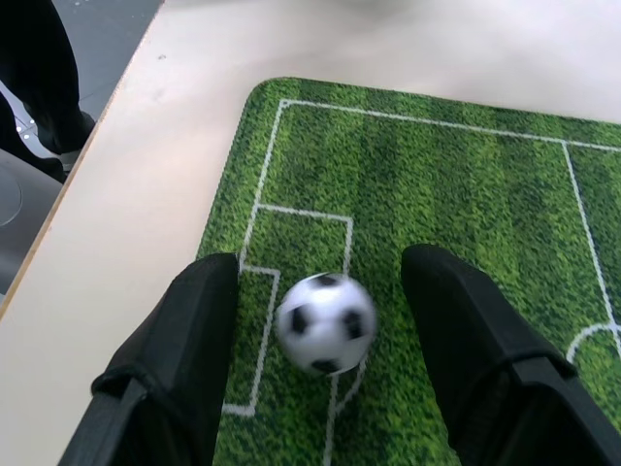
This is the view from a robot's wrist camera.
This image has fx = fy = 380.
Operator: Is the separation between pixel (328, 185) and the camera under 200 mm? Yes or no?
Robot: Yes
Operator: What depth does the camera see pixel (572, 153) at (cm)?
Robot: The depth is 13.8 cm.
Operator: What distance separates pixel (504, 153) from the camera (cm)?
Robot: Close to 13.6 cm.
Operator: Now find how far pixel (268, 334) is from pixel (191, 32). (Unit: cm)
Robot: My estimate is 13.7 cm.
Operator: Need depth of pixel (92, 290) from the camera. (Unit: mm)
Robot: 106 mm from the camera.
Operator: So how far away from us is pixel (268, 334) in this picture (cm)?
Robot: Depth: 10.1 cm.
